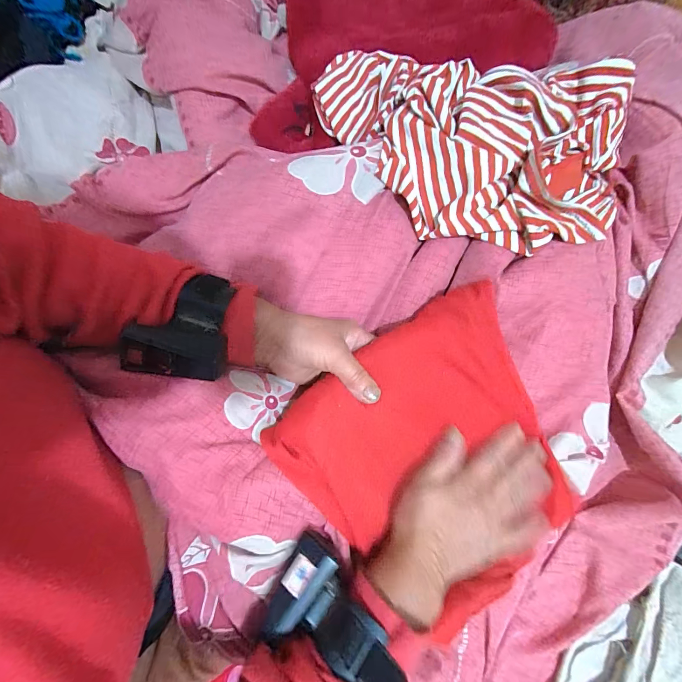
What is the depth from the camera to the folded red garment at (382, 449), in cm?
27.8
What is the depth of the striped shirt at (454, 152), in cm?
32.6
